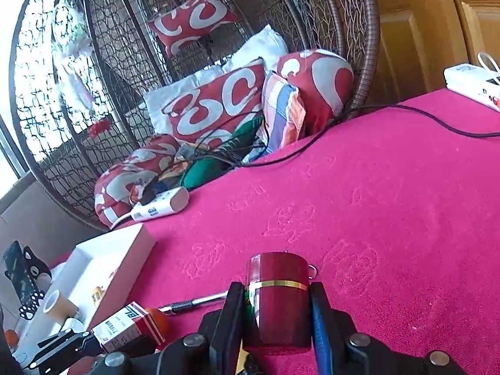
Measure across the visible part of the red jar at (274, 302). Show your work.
Physical size ≈ 2.4 cm
Endpoints: (249, 302), (309, 304)
Size in the image = √((309 - 249)² + (304 - 302)²) = 60 px
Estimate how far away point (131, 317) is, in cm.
17.7
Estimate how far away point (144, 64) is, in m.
0.85
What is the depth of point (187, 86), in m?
0.89
